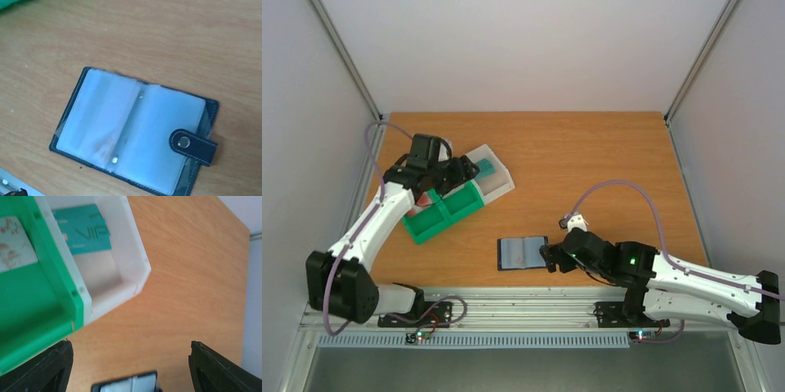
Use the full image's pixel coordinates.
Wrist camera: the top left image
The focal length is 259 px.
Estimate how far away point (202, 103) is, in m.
0.243
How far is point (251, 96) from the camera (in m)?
0.241
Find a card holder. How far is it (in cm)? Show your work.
Position in the image: (134, 136)
Opposite edges: (119, 178), (159, 85)
Apparent span = √((159 − 119)² + (178 − 85)²) = 101 px
Physical span ≈ 10.0 cm
Distance from the camera = focal length × physical span / apparent span = 259 × 10.0 / 101 = 25.6 cm
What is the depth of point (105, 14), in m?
0.316
